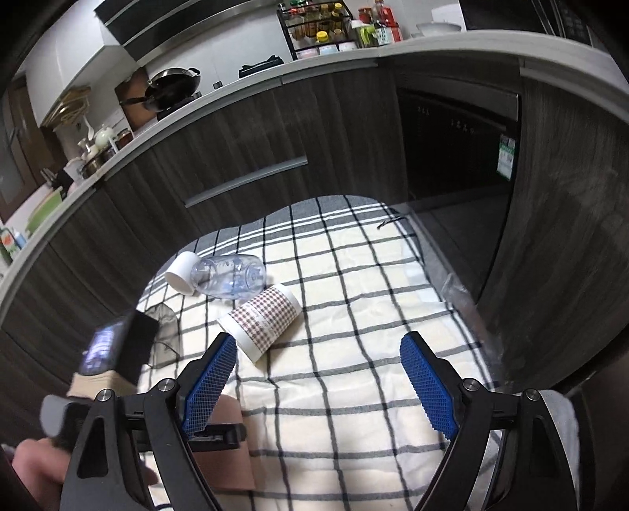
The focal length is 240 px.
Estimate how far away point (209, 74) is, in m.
0.958
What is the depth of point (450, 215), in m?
0.680
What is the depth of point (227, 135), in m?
0.795
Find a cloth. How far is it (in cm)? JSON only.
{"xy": [339, 430], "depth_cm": 21.1}
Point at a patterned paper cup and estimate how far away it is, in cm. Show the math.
Position in the image: (260, 320)
Endpoints: (248, 300), (279, 335)
Size in the image = √((279 − 248)² + (335 − 300)²) = 47 px
True size ≈ 5.6 cm
Depth = focal length × true size / size in the image = 240 × 5.6 / 47 = 28.6 cm
